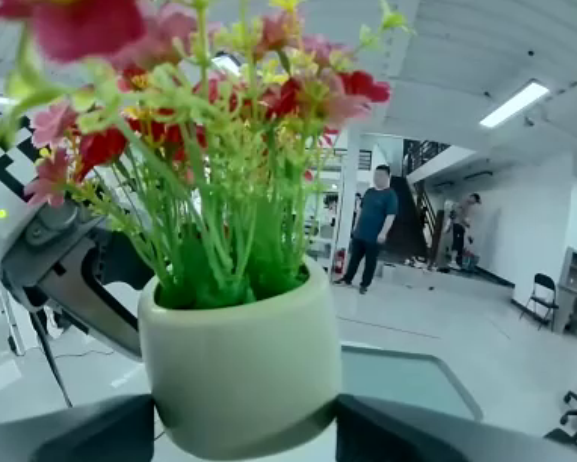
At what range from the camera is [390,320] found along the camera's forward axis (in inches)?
93.22

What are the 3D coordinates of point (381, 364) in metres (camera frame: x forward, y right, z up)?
(0.493, 0.242, -0.312)

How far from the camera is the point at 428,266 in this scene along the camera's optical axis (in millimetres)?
4094

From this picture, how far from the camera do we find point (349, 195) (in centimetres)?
426.8

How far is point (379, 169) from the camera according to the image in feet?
10.20

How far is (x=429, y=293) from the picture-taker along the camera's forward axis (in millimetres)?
3650

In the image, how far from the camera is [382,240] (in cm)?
303.2

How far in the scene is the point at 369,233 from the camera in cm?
311.2

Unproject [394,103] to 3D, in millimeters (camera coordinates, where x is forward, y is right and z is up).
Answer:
(3494, 1712, 2045)

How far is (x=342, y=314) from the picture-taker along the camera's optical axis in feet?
7.68

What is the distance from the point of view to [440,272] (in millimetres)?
3907

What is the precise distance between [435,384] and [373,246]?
2.80m

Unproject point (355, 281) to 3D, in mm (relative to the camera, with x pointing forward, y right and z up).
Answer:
(3500, 1056, -751)
